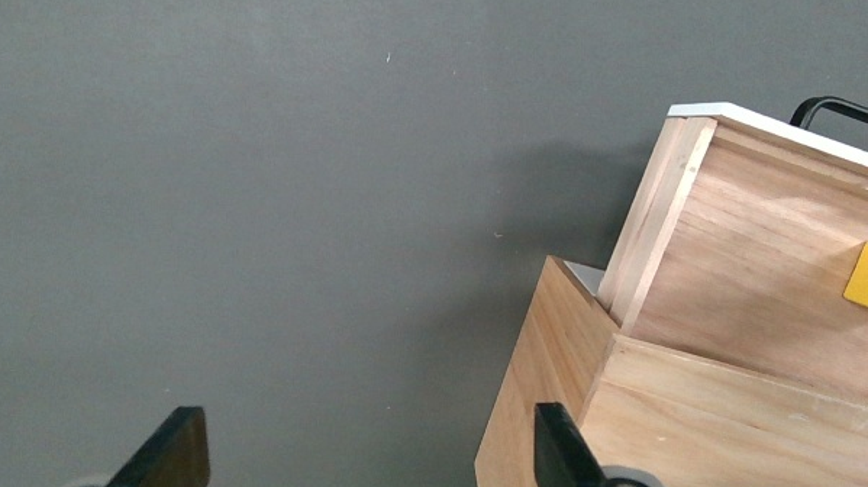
Depth-wise, along the approach, the black bar handle at pixel x=804, y=113 lies in front of the fingers by 246 mm.
Relative to my fingers, the black bar handle at pixel x=804, y=113 is on my right.
For the jaws to point directly at the black bar handle at pixel x=804, y=113, the camera frame direction is up.
